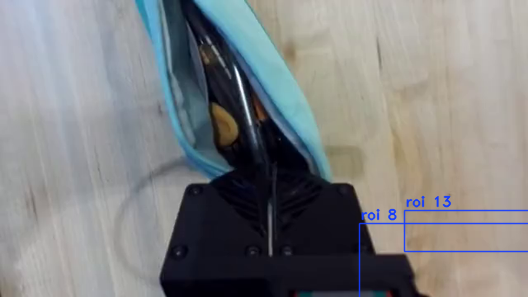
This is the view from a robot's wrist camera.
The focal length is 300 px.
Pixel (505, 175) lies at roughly twelve inches from the camera.
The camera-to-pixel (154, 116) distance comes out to eleven inches.
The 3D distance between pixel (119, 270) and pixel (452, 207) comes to thirteen inches.
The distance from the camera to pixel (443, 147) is twelve inches.
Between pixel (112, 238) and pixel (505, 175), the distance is fifteen inches.
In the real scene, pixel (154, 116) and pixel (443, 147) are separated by eleven inches, point to point.
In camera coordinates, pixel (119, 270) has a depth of eleven inches.
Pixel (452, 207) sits twelve inches from the camera.
